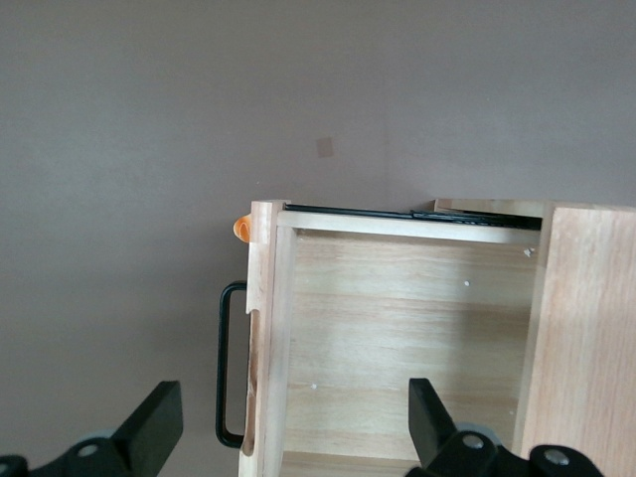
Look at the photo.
Find which of the spot at (433, 183) and the spot at (442, 289) lies farther from the camera.
the spot at (433, 183)
Camera-to-spot at (132, 301) range, in centimetres?
about 63.9 cm
Let me know the depth of the spot at (514, 106). I need it in centimetres.
about 59.4 cm
